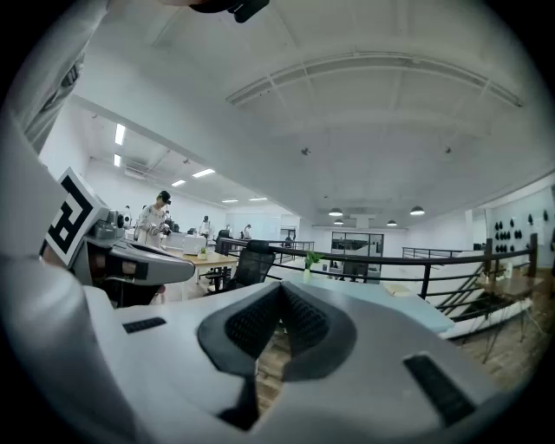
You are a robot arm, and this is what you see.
> which of the point at 355,110 and the point at 285,141 does the camera see from farther away
The point at 285,141
> Give the range difference of the point at 323,246 relative to the desk at 382,300. Don't guess: give n/a if it isn't shown.
5.99 meters
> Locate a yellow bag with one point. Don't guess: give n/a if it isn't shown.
n/a
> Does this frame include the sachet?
No
> Tell me how far it is between the point at 347,132 and the point at 367,140.
0.56 meters
